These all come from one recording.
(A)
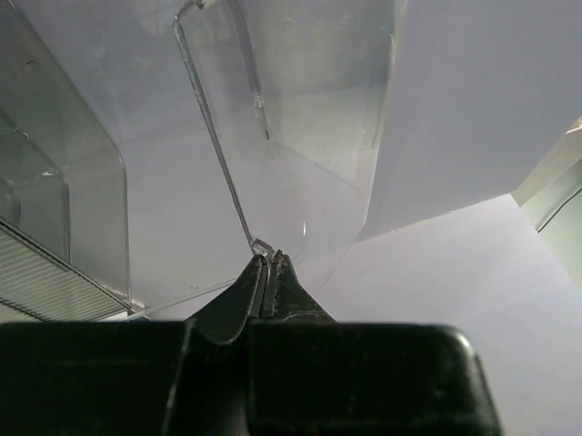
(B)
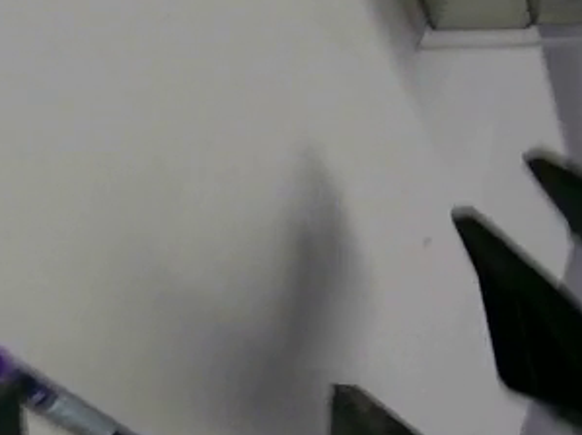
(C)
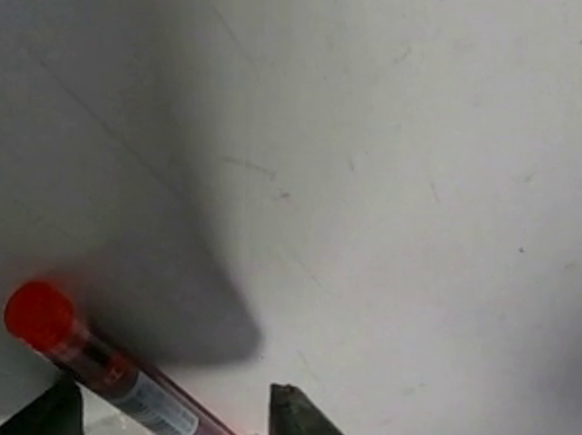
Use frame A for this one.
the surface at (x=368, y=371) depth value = 3.1 cm
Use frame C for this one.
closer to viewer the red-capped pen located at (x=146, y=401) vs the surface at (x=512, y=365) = the red-capped pen located at (x=146, y=401)
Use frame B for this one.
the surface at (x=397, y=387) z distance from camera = 47.5 cm
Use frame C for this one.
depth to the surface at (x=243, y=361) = 15.5 cm
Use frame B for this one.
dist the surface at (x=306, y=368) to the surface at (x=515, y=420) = 45.1 cm
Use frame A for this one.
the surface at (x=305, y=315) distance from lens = 8.3 cm
